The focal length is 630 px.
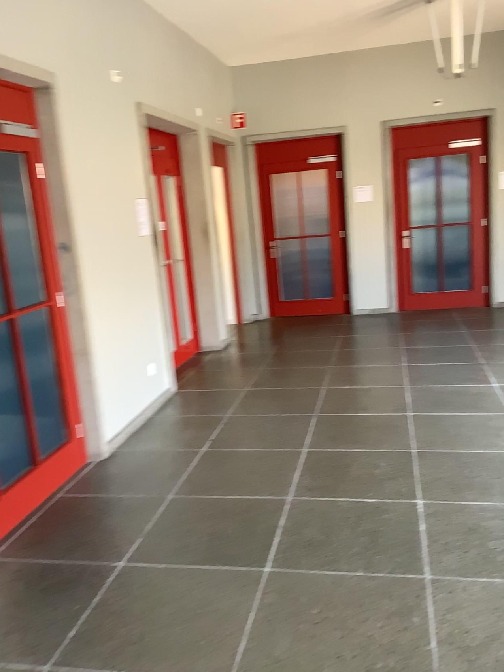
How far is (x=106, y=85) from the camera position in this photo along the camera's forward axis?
15.5 feet

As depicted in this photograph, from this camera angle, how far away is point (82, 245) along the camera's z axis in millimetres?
4310

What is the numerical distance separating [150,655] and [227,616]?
33 centimetres

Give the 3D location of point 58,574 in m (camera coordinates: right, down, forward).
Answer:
(-0.87, 1.08, 2.90)

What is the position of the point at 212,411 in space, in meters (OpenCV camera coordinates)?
(-0.31, 0.60, 5.02)

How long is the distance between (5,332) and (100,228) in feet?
4.52

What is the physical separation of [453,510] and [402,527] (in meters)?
0.32

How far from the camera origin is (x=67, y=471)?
400 centimetres

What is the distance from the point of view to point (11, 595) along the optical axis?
9.10ft

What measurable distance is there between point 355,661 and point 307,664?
0.54ft

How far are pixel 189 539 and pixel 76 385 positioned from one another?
1.49 meters

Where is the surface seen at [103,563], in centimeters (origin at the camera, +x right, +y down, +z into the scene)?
(-69, 105, 296)

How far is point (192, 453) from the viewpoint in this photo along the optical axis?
165 inches

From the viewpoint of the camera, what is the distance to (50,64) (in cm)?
392

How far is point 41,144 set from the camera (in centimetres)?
386

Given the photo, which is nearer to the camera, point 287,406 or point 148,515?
point 148,515

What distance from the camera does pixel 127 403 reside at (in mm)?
4941

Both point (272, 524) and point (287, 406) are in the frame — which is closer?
point (272, 524)

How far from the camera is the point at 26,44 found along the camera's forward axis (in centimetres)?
369

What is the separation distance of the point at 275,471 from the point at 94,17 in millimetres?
3488
